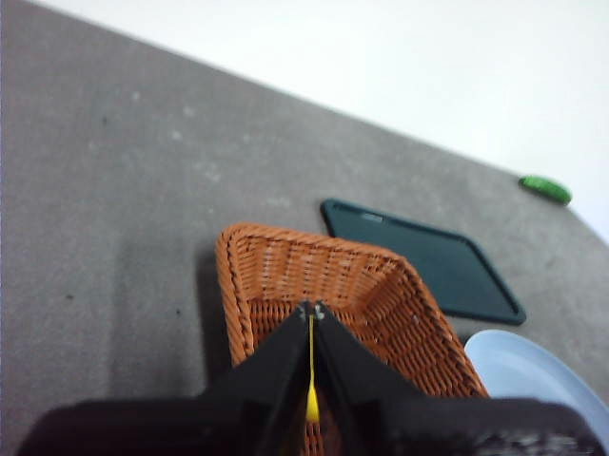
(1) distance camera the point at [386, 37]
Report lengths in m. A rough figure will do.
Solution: 0.80
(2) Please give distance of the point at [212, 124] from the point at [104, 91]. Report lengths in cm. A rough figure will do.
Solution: 13
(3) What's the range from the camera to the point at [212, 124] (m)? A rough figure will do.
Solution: 0.58
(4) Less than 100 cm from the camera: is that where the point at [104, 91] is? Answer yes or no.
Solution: yes
